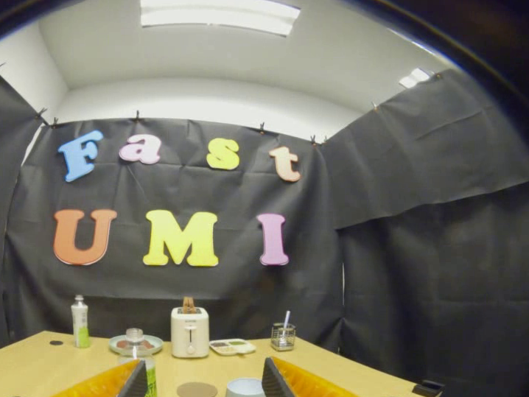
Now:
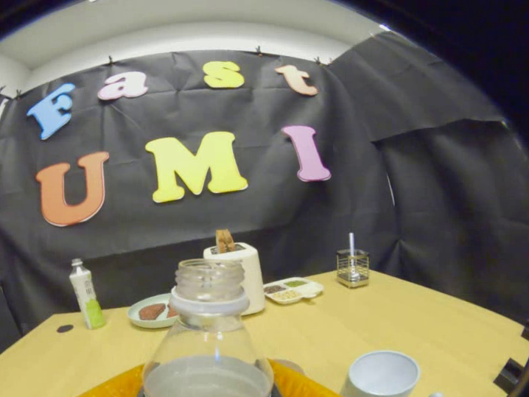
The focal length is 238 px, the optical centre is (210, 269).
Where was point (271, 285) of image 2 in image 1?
[218, 341]
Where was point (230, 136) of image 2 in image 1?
[213, 218]
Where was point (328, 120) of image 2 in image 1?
[301, 206]
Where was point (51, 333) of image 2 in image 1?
[45, 344]
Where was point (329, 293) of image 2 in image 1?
[260, 352]
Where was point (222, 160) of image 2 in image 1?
[203, 239]
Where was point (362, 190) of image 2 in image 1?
[315, 272]
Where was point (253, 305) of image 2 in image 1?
[199, 351]
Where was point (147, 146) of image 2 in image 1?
[147, 215]
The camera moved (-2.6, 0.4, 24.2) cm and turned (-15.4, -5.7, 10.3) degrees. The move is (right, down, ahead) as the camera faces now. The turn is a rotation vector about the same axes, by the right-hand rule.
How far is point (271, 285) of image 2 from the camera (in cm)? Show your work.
Same point in image 1: (218, 341)
Lens distortion: too large to triangulate
Depth ~ 73.0 cm
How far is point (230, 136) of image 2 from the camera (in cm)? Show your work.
Same point in image 1: (213, 218)
Lens distortion: too large to triangulate
Depth ~ 75.0 cm
